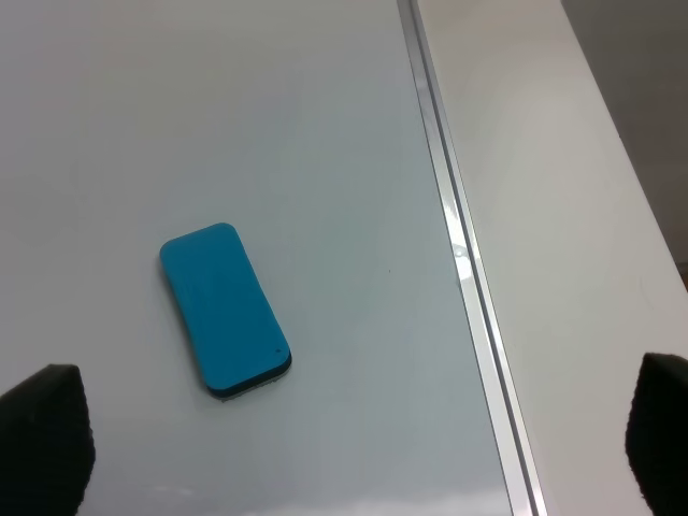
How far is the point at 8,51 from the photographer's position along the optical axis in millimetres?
594

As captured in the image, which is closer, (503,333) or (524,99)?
(503,333)

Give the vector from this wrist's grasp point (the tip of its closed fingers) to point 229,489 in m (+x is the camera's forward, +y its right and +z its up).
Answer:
(0.228, -0.064, -0.092)

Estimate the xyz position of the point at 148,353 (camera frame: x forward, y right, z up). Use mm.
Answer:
(400, -120, -57)

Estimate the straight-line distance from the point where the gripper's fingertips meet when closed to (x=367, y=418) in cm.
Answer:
25.9

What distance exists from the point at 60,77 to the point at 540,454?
485mm

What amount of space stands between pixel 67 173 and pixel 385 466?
32.3cm

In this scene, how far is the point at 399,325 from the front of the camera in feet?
1.343

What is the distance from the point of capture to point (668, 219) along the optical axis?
115.3 cm

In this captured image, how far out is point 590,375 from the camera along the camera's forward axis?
0.385 m

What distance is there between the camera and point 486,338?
15.87 inches

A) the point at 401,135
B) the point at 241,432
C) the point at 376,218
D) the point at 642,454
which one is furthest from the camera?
the point at 401,135

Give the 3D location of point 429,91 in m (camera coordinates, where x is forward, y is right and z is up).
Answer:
(0.547, 0.069, 0.139)

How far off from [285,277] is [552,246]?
18.1cm

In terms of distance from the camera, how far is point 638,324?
1.334ft

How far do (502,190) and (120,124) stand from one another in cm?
30.5

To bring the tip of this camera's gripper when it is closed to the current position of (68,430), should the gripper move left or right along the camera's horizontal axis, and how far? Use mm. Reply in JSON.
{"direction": "left", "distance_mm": 49}

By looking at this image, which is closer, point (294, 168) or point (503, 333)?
point (503, 333)

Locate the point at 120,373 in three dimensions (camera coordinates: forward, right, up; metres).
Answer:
(0.392, -0.134, -0.068)

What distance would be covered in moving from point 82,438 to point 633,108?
3.064ft

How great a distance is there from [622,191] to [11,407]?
1.495 ft

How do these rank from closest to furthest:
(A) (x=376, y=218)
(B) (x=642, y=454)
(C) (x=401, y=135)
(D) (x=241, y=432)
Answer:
(B) (x=642, y=454) → (D) (x=241, y=432) → (A) (x=376, y=218) → (C) (x=401, y=135)

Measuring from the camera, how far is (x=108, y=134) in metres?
0.523

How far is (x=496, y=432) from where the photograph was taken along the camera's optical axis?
1.201 ft

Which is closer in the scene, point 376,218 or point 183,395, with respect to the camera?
point 183,395

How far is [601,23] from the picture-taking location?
2.558ft

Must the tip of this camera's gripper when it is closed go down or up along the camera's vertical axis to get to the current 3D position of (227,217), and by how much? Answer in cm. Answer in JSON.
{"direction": "up", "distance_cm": 5.9}
